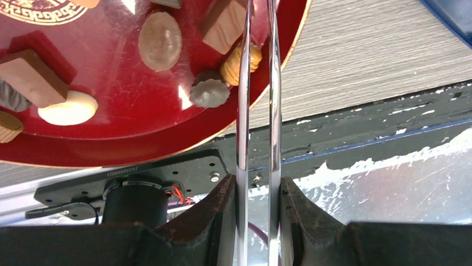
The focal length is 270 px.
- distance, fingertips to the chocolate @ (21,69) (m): 0.16
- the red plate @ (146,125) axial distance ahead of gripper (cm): 8
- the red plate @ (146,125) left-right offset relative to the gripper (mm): left: 97
